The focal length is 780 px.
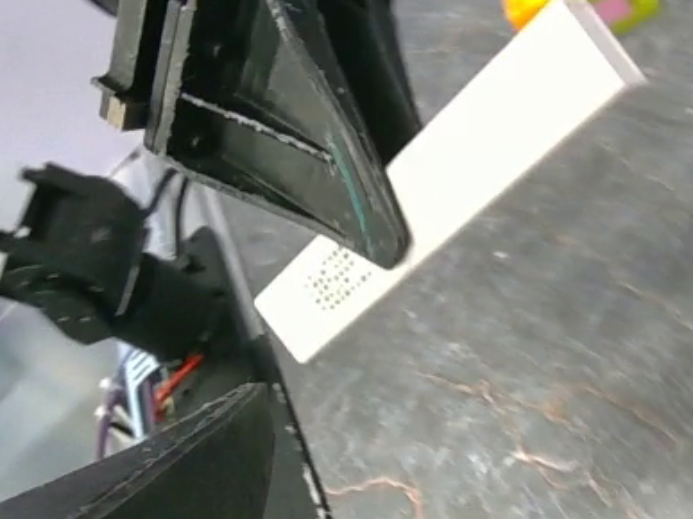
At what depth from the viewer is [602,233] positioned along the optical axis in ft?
1.29

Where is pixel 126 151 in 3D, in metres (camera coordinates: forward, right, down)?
(0.846, -0.214, -0.107)

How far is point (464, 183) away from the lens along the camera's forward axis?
21.4 centimetres

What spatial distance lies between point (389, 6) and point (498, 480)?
22.3 centimetres

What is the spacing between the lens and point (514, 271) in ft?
1.39

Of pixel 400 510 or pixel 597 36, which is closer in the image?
pixel 597 36

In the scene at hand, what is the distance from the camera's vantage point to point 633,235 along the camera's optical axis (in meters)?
0.38

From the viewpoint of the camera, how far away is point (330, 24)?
261 mm

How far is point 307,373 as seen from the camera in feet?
1.64

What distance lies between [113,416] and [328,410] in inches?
8.62

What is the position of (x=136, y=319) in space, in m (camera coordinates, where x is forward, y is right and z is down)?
(0.534, -0.131, 0.040)

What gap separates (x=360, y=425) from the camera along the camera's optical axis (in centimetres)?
44.4

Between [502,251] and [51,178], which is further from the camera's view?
[51,178]

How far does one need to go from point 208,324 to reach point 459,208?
375mm

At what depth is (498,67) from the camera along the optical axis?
0.20m

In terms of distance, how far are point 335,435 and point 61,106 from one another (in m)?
0.49

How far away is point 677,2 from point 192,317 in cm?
37.3

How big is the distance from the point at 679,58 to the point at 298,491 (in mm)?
329

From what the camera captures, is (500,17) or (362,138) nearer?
(362,138)

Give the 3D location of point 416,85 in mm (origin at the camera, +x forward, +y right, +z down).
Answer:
(578, 53, -127)

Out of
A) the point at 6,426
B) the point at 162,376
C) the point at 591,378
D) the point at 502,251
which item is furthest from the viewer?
the point at 6,426

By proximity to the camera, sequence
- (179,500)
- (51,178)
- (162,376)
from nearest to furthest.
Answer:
(179,500)
(51,178)
(162,376)

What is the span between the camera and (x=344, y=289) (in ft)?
0.83
